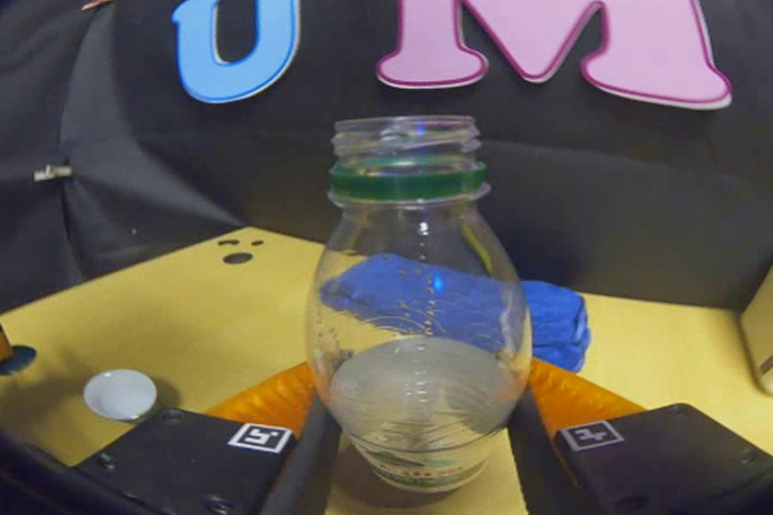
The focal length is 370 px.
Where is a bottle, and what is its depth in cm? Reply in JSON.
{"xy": [417, 309], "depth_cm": 8.7}
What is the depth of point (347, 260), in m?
0.09
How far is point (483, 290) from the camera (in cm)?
9.1
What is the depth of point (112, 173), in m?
0.64
